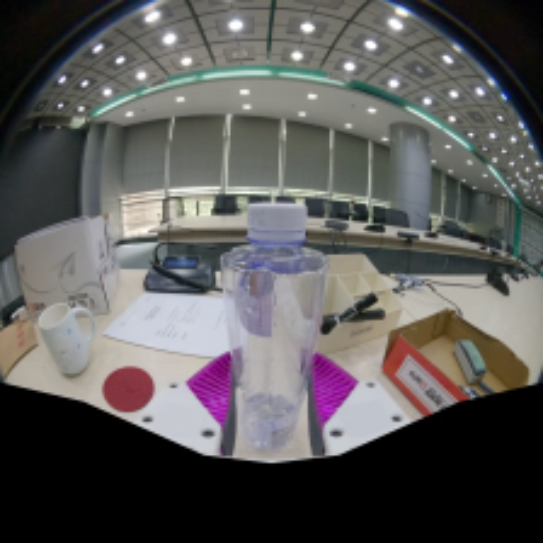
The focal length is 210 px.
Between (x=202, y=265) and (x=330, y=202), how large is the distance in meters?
5.061

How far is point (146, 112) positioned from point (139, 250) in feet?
10.390

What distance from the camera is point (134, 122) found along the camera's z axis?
10.720ft

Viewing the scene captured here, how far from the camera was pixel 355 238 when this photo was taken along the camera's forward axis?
1673 mm

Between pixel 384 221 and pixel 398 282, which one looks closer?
pixel 398 282

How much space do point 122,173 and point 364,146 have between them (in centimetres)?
665.0

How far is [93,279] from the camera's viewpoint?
331 mm

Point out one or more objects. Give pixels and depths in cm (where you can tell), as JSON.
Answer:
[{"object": "cardboard box", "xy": [447, 359]}, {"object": "clear plastic water bottle", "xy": [272, 328]}, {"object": "white cup", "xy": [66, 338]}, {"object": "red round coaster", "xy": [127, 386], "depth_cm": 21.0}, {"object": "white bin", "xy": [61, 260]}]

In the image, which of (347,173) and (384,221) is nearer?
(347,173)

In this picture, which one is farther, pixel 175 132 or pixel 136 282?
pixel 175 132

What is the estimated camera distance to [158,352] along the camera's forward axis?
11.68 inches

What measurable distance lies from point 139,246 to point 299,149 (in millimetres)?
4533

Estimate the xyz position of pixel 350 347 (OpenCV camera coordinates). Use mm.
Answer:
(137, 137, 340)

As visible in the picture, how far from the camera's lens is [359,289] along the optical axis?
0.422 metres

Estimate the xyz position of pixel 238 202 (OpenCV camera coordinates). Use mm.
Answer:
(-799, -1594, 4754)

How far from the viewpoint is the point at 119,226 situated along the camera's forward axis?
4.072m

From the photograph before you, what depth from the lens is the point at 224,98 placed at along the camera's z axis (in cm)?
303.8

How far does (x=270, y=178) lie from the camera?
488.6 centimetres
